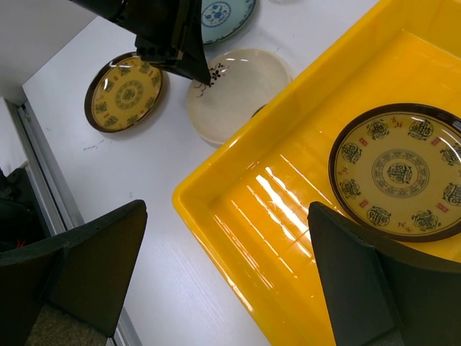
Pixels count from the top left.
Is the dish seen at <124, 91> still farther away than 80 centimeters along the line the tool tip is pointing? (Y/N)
N
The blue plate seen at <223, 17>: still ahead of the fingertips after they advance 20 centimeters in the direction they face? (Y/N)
Y
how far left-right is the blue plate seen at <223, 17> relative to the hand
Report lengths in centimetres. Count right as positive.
-1.9
